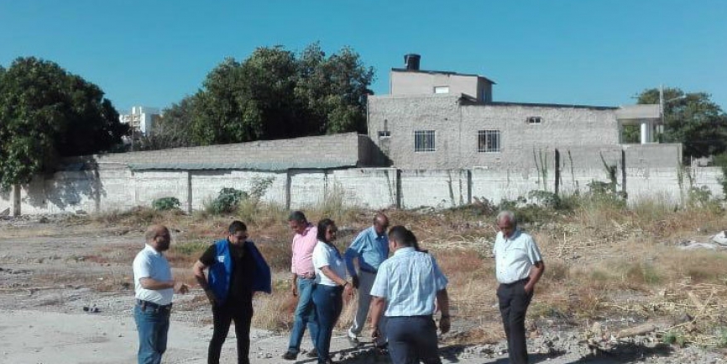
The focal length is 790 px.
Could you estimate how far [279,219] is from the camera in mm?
25927

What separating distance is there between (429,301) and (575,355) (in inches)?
115

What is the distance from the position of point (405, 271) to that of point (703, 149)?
59271 millimetres

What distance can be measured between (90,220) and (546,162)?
55.9 feet

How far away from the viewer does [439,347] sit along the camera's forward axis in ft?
29.7

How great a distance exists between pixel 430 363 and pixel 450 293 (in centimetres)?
637

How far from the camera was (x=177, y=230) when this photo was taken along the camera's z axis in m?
25.3

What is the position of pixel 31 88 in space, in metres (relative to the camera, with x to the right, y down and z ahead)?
(-13.56, -3.81, 33.02)

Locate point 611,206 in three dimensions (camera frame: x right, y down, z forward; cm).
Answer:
(698, 68, 2180)

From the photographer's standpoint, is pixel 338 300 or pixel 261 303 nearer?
pixel 338 300

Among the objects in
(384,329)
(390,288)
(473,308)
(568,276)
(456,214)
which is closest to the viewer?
(390,288)

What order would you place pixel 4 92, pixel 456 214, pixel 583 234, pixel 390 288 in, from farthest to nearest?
1. pixel 4 92
2. pixel 456 214
3. pixel 583 234
4. pixel 390 288

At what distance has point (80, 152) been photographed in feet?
116

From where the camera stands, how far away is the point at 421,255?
6533 mm

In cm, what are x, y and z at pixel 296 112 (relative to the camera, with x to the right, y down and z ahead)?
(-374, -392, 4461)

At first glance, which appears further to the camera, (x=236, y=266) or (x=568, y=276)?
(x=568, y=276)

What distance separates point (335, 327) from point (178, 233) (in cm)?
1527

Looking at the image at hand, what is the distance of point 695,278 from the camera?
12.6 meters

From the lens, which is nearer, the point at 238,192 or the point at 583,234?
the point at 583,234

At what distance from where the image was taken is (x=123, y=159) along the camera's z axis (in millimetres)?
33149

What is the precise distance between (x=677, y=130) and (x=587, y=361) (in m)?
56.0

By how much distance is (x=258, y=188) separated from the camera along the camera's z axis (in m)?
30.1

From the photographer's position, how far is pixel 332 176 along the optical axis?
29.5 metres
